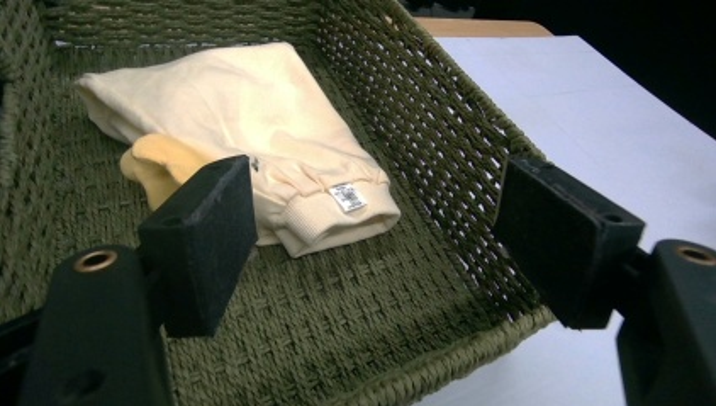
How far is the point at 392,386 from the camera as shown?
4.50 inches

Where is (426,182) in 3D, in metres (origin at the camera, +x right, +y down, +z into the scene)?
(0.056, -0.017, 0.299)

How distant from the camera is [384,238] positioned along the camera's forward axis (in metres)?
0.281

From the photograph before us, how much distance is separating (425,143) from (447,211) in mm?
55

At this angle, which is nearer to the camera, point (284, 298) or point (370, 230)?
point (284, 298)

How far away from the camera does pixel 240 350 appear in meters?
0.208

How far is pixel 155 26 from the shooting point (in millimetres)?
338

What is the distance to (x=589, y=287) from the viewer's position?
0.255 feet

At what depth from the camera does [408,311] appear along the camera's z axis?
248 millimetres

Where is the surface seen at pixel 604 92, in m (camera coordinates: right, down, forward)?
(0.391, -0.175, 0.578)

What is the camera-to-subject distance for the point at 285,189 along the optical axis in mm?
220

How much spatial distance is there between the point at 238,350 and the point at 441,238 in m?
0.169

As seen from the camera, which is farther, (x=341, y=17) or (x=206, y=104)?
(x=341, y=17)

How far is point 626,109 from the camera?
55.6 centimetres

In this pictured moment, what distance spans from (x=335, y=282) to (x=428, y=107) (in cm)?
14.4

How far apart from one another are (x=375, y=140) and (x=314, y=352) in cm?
20.3

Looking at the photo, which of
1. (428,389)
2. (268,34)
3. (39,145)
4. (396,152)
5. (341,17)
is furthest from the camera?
(268,34)

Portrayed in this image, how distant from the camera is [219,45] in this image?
1.243 feet

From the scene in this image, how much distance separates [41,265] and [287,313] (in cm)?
13.2

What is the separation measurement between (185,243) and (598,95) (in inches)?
25.83

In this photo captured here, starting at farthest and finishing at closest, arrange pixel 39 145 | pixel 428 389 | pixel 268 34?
pixel 268 34, pixel 39 145, pixel 428 389

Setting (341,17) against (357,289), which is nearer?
(357,289)

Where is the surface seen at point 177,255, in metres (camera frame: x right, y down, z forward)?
(-0.036, 0.010, 0.072)
